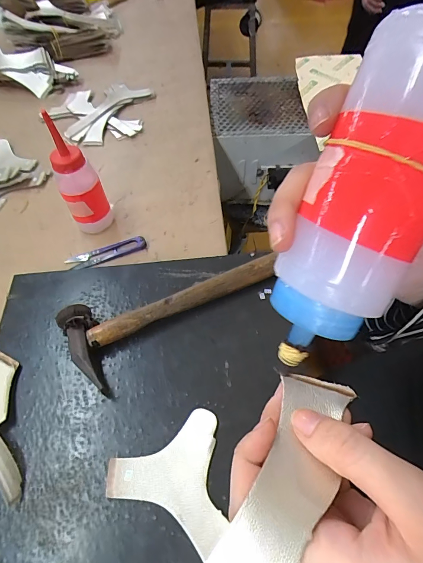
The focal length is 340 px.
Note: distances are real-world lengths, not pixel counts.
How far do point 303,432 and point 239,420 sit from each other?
154mm

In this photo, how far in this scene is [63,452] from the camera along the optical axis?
0.933ft

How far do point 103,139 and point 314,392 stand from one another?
55.7 centimetres

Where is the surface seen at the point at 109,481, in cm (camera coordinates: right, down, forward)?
(-8.0, 15.7, 26.7)

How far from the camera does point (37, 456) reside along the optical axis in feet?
0.931

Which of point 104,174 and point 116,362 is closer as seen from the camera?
point 116,362

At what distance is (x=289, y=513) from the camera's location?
0.130 meters

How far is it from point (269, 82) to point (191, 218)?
0.427 meters

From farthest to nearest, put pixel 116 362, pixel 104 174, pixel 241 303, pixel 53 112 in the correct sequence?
1. pixel 53 112
2. pixel 104 174
3. pixel 241 303
4. pixel 116 362

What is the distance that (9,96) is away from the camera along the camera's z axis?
660 millimetres

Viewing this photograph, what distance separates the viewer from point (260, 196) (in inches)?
28.01

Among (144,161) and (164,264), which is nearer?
(164,264)

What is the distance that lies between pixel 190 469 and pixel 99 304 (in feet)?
0.611

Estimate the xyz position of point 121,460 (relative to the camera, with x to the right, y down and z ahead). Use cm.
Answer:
(-7.3, 14.6, 27.6)

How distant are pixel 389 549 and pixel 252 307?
0.251 metres

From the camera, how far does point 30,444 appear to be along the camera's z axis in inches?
11.38

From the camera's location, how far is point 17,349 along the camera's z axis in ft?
1.111

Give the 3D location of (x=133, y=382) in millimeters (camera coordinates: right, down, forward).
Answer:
(-73, 94, 317)

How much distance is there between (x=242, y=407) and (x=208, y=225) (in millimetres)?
246

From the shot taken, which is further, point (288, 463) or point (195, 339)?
point (195, 339)

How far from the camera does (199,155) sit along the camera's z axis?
0.534m

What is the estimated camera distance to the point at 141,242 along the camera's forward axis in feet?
1.427

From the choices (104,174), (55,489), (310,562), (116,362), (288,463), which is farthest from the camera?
(104,174)
